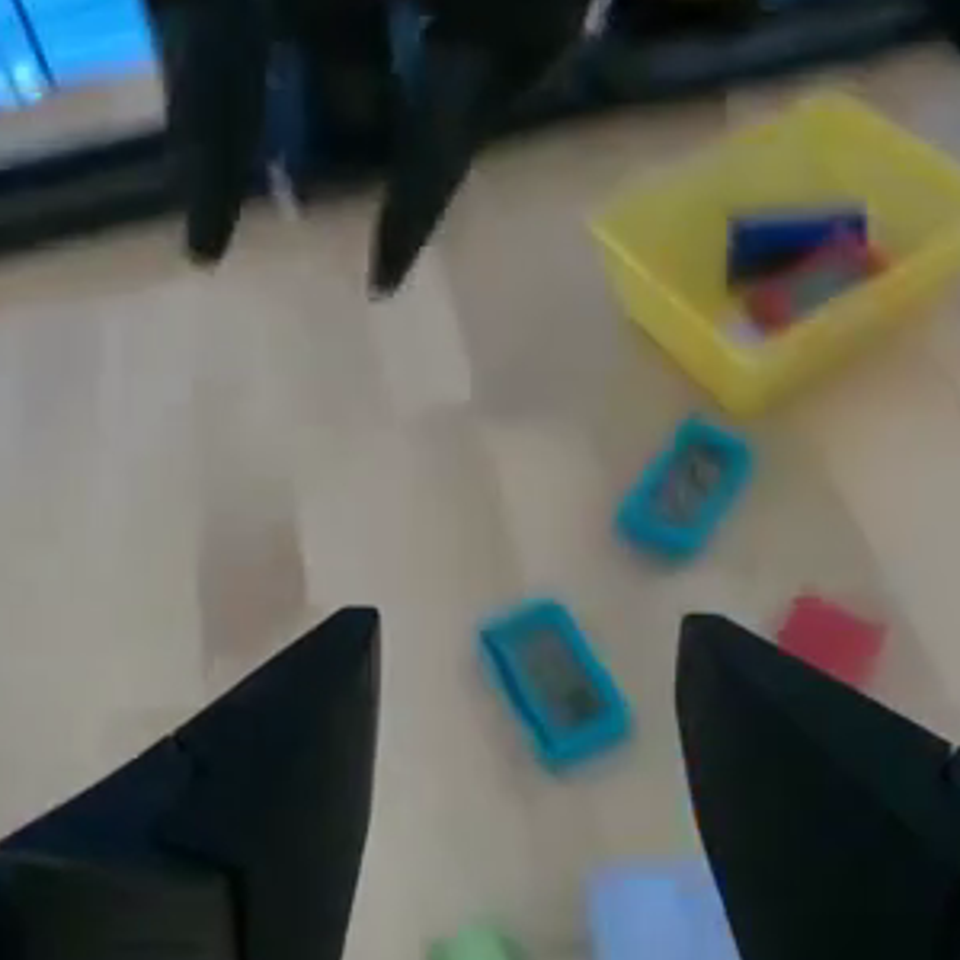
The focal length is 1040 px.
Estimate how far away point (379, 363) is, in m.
0.524
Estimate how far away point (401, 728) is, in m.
0.408
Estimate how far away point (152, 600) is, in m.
0.459
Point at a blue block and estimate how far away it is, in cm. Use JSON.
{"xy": [670, 539], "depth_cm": 42.6}
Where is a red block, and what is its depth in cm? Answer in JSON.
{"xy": [827, 625], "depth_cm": 39.1}
